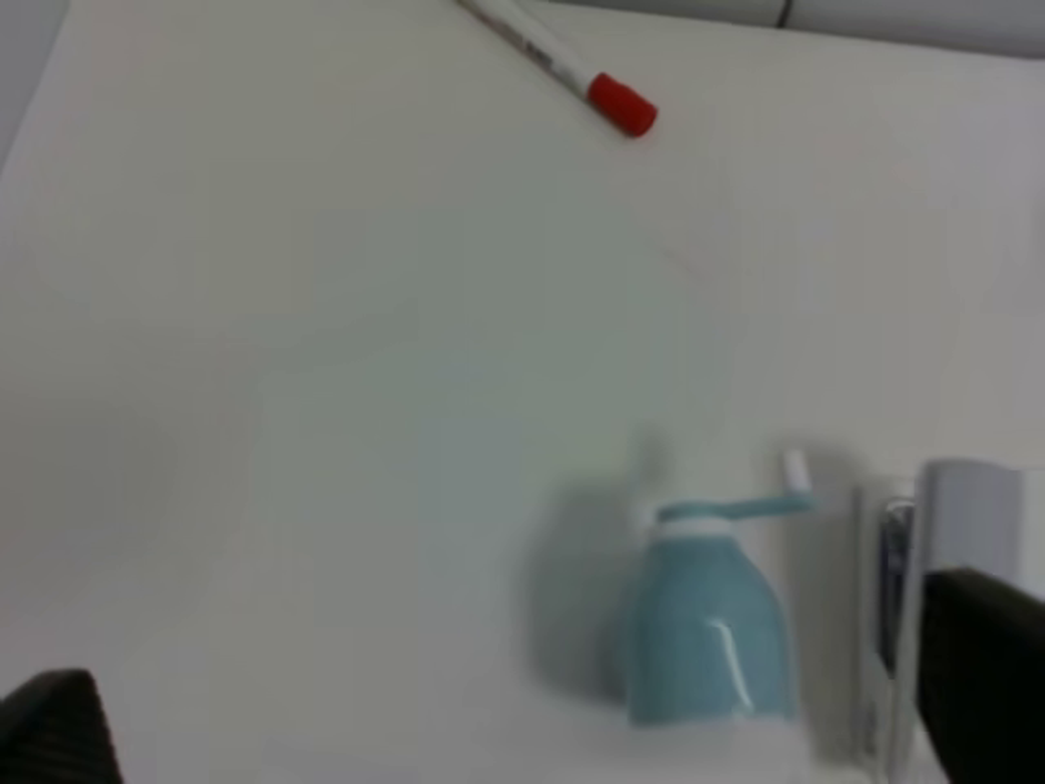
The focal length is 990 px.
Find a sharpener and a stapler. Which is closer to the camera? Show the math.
Sharpener: pixel (706, 628), depth ~ 35.1 cm
Stapler: pixel (907, 590), depth ~ 39.1 cm
Compare the depths: 35.1 < 39.1
Closer: sharpener
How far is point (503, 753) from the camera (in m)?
0.408
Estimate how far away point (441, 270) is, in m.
0.502
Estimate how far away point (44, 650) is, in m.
0.424
